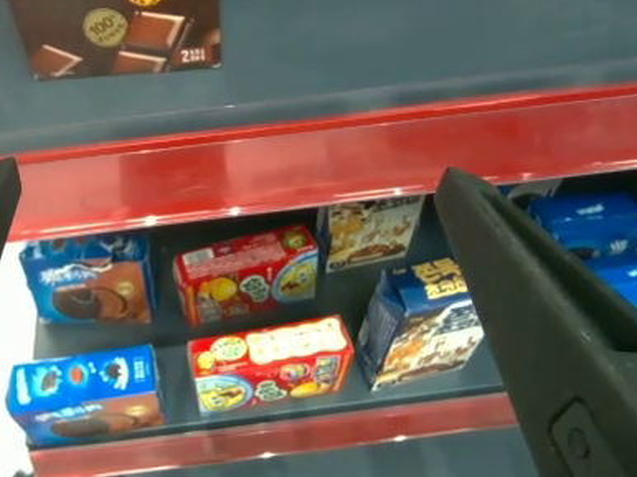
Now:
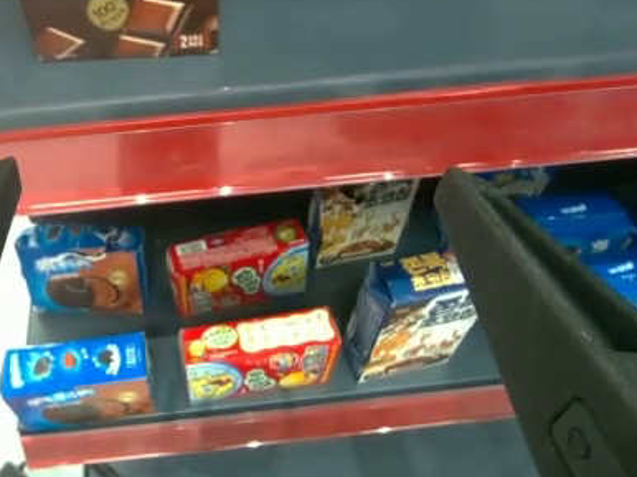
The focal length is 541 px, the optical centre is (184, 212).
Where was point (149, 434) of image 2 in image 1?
[159, 447]
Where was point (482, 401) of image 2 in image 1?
[499, 408]
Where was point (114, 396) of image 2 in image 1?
[123, 411]
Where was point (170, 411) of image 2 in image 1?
[180, 423]
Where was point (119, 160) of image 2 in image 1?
[122, 182]
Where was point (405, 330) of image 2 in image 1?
[418, 338]
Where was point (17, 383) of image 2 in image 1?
[24, 399]
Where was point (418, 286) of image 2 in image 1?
[431, 294]
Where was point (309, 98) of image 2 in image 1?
[317, 112]
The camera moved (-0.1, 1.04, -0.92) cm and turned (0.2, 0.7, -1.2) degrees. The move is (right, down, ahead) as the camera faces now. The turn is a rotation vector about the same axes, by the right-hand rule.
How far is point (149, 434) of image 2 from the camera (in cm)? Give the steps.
Same point in image 1: (159, 447)
Lens distortion: small
Without the rotation = (159, 447) rotated by (-0.2, -0.7, 1.2) degrees = (147, 449)
Disparity in y = 449 - 434 = 15 px
Pixels from centre = 449 - 212 = 237 px
Depth = (focal length * move down - pixels from centre * move ahead) / disparity = (541 * 1.04 - 237 * (-0.92)) / 15 = (562.64 - (-218.04)) / 15 = 780.68 / 15 = 52.0 cm
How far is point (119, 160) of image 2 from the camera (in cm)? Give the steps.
Same point in image 1: (122, 182)
Lens distortion: small
Without the rotation = (122, 182) rotated by (-0.2, -0.7, 1.2) degrees = (116, 182)
Disparity in y = 182 - 160 = 22 px
Pixels from centre = 182 - 212 = -30 px
Depth = (focal length * move down - pixels from centre * move ahead) / disparity = (541 * 1.04 - (-30) * (-0.92)) / 22 = (562.64 - 27.6) / 22 = 535.04 / 22 = 24.3 cm
